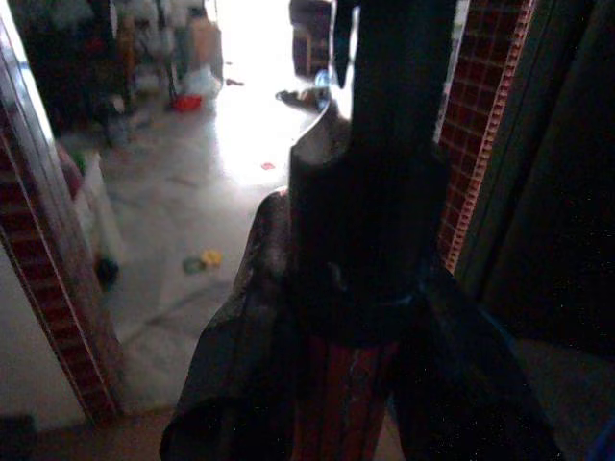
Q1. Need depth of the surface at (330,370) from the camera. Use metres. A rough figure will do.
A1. 0.07

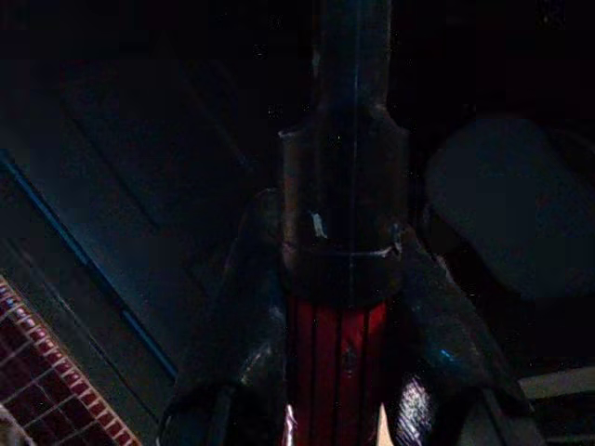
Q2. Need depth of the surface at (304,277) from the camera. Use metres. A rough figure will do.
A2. 0.06

